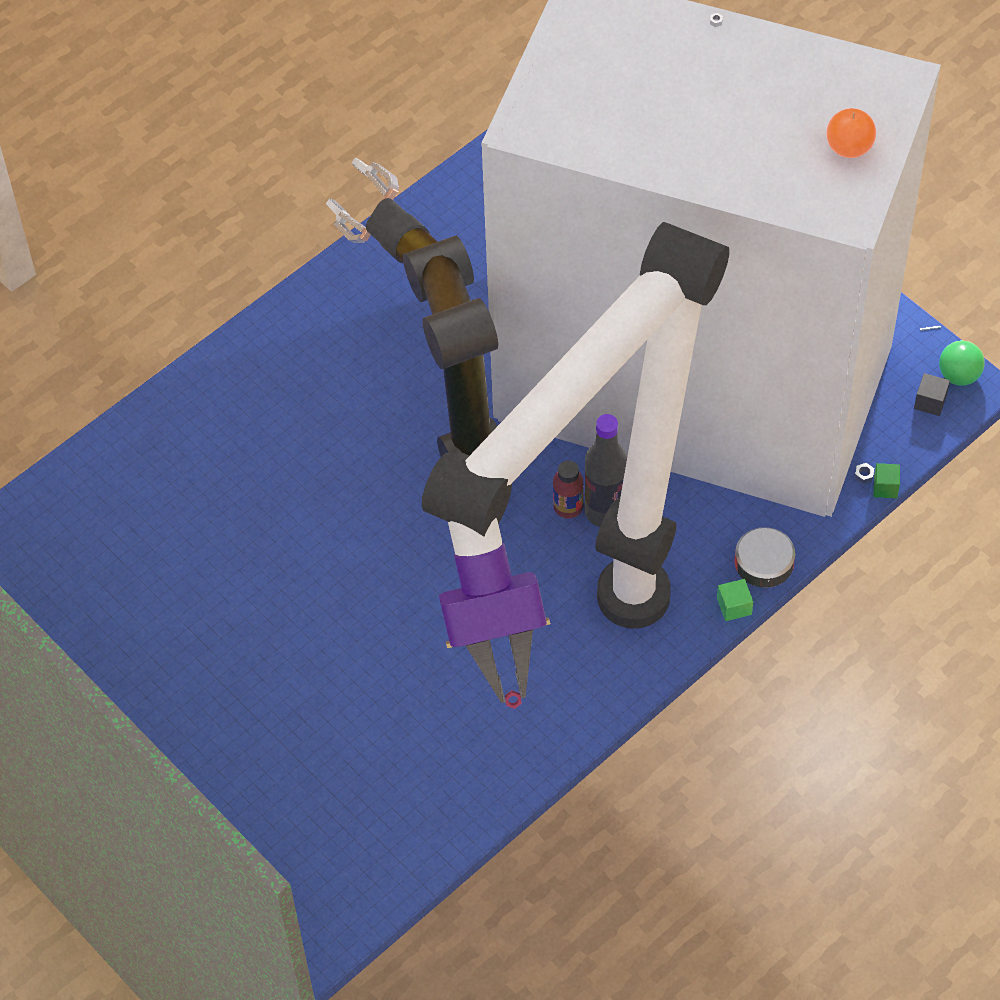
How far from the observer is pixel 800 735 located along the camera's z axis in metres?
4.82

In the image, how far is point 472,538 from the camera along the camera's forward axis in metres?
3.38

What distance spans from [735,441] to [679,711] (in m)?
1.06

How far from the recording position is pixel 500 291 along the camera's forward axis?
12.413ft

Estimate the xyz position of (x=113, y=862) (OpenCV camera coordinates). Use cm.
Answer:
(-56.0, 52.5, 396.2)

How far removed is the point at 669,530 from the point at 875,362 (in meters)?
0.44

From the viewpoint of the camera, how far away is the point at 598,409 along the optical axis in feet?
12.94

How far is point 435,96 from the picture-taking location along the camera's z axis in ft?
18.37

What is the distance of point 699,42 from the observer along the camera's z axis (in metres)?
3.61

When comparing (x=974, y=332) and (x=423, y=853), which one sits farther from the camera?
(x=974, y=332)

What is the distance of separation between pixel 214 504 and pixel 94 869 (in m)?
0.60

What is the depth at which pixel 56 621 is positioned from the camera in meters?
3.90

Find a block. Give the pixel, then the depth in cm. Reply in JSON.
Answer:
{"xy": [886, 480], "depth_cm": 395.2}

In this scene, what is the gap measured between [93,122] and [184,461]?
5.698 feet

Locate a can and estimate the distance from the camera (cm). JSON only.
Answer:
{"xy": [764, 557], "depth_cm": 389.3}

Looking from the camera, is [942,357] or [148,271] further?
[148,271]

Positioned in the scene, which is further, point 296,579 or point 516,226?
point 296,579

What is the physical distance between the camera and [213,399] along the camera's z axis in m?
4.10

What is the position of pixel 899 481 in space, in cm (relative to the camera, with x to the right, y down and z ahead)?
(57.7, -2.7, 395.1)
